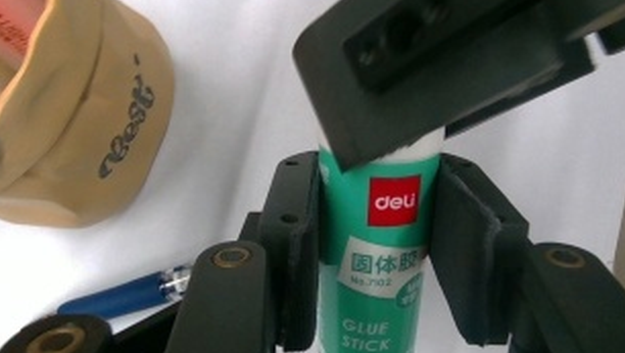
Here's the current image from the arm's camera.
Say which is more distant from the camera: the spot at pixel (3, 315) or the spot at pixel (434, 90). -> The spot at pixel (3, 315), it's more distant.
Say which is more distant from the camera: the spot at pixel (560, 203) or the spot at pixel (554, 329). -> The spot at pixel (560, 203), it's more distant.
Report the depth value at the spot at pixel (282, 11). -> About 18.2 cm.
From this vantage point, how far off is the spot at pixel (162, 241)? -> I'd estimate 17.3 cm.
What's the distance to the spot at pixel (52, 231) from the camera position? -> I'd say 17.6 cm.
